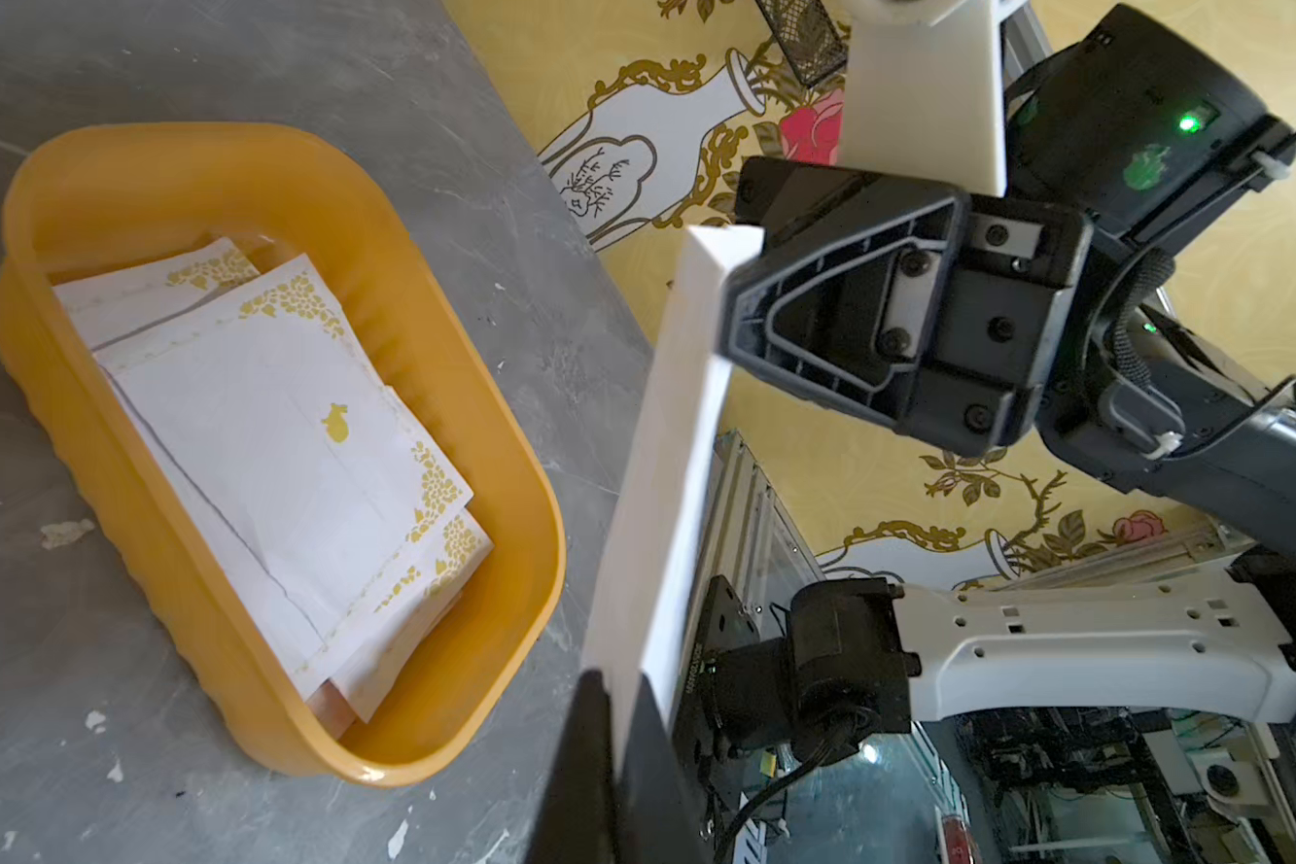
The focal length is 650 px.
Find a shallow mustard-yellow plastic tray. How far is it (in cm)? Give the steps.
Pixel: (120, 196)
Edge pixels: (103, 126), (469, 739)
Apparent size = sqrt((469 - 103)**2 + (739 - 126)**2) = 714 px
Physical size ~ 23.9 cm
Depth = focal length * physical size / apparent size = 650 * 23.9 / 714 = 21.8 cm
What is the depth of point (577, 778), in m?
0.072
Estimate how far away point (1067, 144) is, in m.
0.204
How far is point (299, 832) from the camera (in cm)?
24.1
